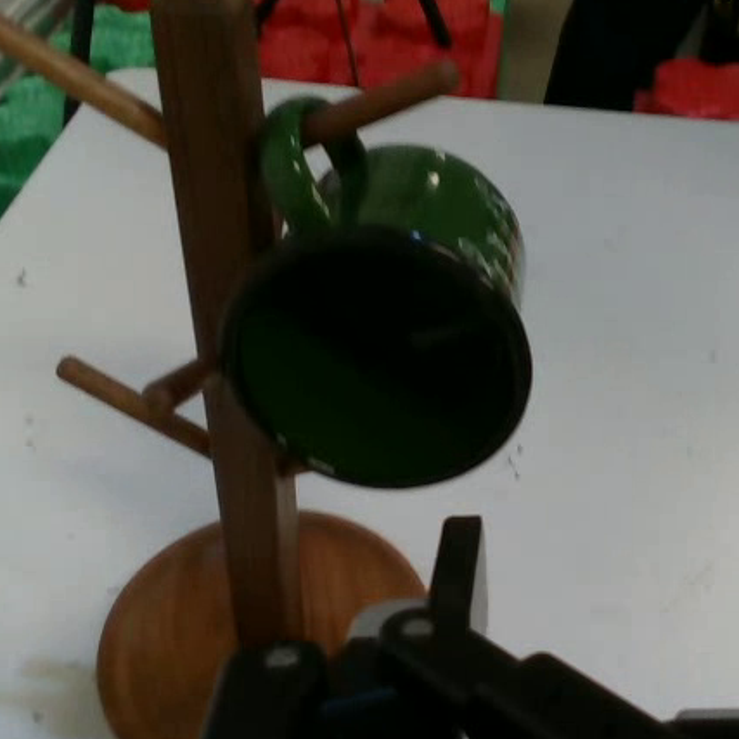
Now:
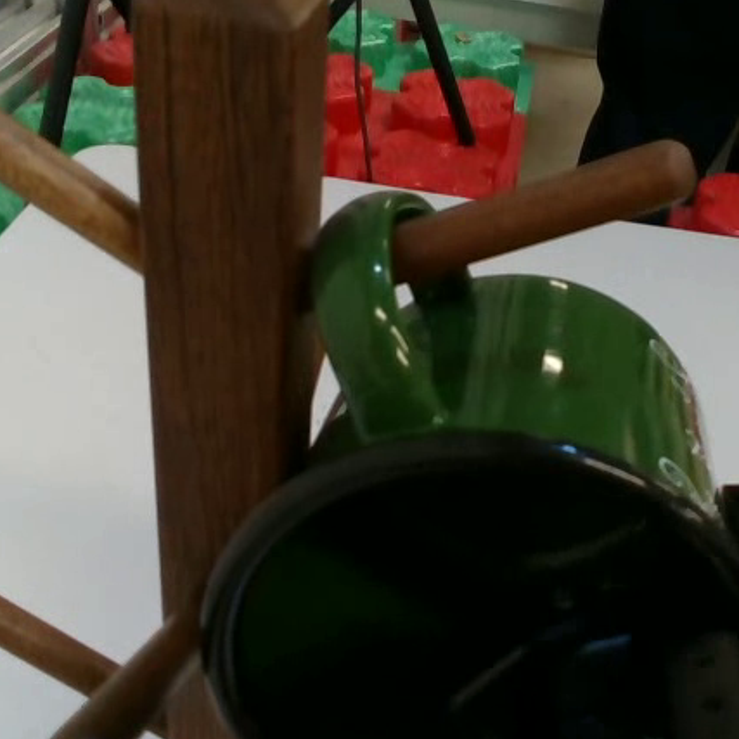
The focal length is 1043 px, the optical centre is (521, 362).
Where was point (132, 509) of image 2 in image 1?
[175, 359]
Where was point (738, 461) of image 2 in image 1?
[660, 303]
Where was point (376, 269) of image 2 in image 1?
[292, 141]
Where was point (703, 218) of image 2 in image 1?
[657, 101]
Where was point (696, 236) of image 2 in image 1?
[644, 117]
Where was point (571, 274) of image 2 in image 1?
[529, 158]
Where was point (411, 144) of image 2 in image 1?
[394, 49]
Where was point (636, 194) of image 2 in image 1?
[427, 92]
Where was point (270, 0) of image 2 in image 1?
[219, 1]
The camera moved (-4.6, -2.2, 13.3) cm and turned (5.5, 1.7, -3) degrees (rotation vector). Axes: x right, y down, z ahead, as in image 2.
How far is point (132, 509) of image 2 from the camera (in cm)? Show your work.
In image 1: (175, 359)
Lens distortion: small
Without the rotation = (175, 359) rotated by (-5.5, -1.7, 3) degrees = (137, 441)
Shift in y = 441 - 509 = -68 px
Pixels from centre = 441 - 362 = 79 px
Depth = (focal length × move down - pixels from centre × move ahead) / shift = (1043 × (-2.2) - 79 × 13.3) / (-68) = (-2294.6 - 1050.7) / (-68) = -3345.3 / (-68) = 49.2 cm
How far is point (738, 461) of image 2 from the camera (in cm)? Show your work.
In image 1: (660, 303)
Lens distortion: small
Without the rotation = (660, 303) rotated by (-5.5, -1.7, 3) degrees = (629, 410)
Shift in x = 629 - 738 = -109 px
Pixels from centre = 629 - 521 = 108 px
Depth = (focal length × move right - pixels from centre × move ahead) / shift = (1043 × (-4.6) - 108 × 13.3) / (-109) = (-4797.8 - 1436.4) / (-109) = -6234.2 / (-109) = 57.2 cm
